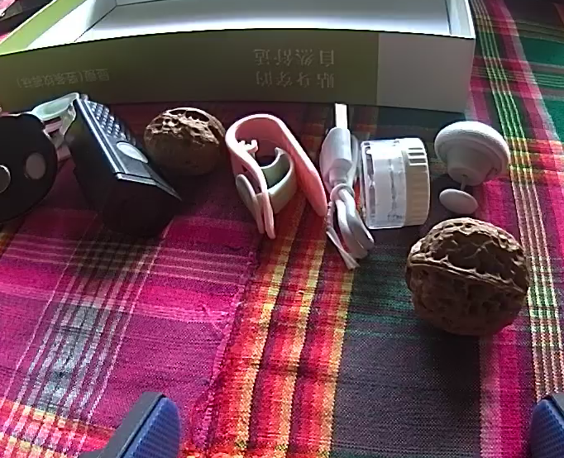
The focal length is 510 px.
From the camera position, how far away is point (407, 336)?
13.1 centimetres

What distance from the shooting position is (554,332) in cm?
12.5

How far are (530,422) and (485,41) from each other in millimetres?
219

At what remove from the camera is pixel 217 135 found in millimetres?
176

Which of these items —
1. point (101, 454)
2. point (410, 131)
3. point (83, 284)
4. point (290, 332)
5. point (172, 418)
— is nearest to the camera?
point (101, 454)

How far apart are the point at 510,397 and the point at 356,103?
0.136 meters

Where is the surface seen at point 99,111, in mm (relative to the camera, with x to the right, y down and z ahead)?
(-72, -46, 187)

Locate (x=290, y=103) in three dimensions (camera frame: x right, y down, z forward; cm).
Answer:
(0.3, -5.4, 21.6)

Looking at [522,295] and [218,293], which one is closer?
[522,295]

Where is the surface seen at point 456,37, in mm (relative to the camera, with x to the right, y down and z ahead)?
(63, -74, 175)

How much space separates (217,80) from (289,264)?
0.329ft

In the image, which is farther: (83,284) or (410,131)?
(410,131)

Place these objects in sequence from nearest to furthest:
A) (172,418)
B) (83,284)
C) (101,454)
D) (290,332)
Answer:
1. (101,454)
2. (172,418)
3. (290,332)
4. (83,284)

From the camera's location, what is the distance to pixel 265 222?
15.1 centimetres

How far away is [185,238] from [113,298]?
3.1cm

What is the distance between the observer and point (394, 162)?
0.144m

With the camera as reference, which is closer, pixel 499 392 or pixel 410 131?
pixel 499 392

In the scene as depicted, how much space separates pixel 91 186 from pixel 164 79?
0.078 m

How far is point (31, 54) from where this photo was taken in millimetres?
220

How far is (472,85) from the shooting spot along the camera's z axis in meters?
0.218

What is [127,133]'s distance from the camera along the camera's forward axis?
0.604 feet

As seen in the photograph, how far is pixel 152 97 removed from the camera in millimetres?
227

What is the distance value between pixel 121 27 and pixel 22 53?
103 mm
